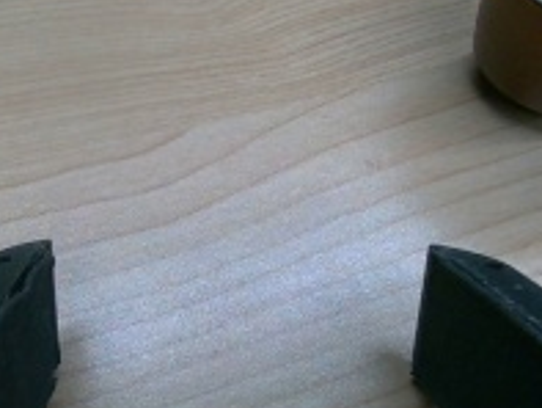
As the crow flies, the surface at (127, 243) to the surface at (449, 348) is 0.063 metres.
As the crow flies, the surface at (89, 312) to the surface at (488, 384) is 0.069 metres.
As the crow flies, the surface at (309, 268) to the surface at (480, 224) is 0.038 metres.
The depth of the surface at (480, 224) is 0.132 metres.
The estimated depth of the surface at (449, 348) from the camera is 0.085 metres.
